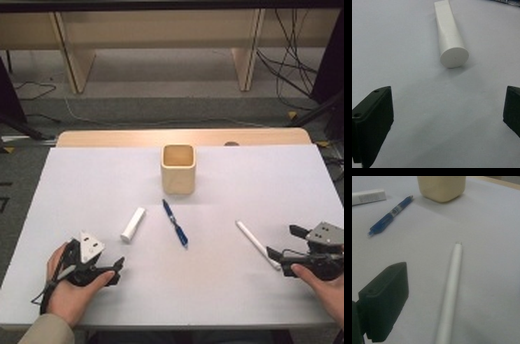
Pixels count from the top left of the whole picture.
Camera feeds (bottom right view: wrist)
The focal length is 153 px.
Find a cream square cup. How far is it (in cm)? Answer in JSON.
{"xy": [441, 188], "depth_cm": 29.1}
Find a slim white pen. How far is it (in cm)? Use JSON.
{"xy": [451, 288], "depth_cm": 16.9}
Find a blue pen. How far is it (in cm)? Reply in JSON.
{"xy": [389, 215], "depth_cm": 27.0}
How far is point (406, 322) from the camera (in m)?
0.146
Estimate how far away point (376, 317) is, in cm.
6.3
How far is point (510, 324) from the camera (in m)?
0.144
